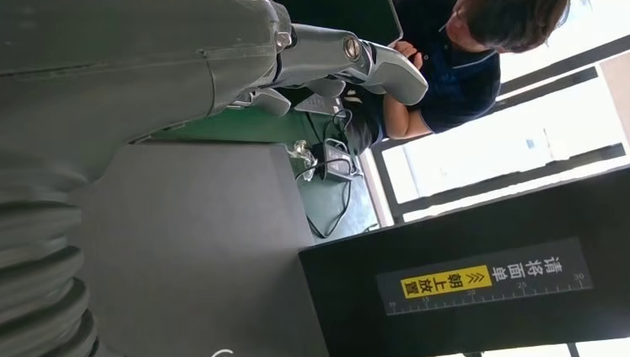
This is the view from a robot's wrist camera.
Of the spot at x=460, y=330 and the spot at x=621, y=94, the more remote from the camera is the spot at x=621, y=94.
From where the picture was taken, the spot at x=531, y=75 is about 221.0 centimetres away.
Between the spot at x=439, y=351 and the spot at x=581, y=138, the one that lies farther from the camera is the spot at x=581, y=138.
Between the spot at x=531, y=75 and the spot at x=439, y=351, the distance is 236.3 centimetres.
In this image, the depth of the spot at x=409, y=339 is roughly 38.5 centimetres.
